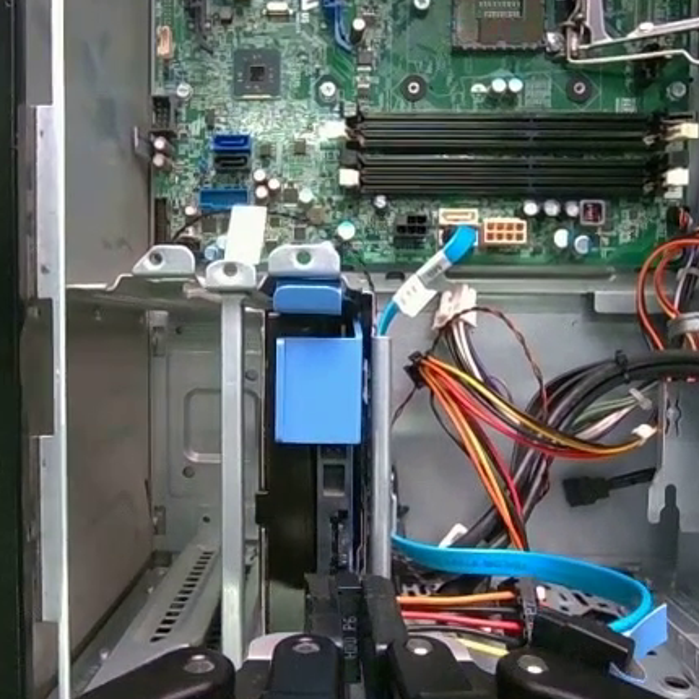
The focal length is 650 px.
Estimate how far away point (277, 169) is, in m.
0.293
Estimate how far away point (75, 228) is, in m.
0.220
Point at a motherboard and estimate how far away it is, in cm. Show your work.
Pixel: (392, 101)
Endpoints: (153, 112), (685, 112)
Apparent size = 685 − 153 = 532 px
True size ≈ 23.8 cm
Distance = focal length × true size ÷ apparent size = 650 × 23.8 ÷ 532 = 29.1 cm
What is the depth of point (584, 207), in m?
0.286
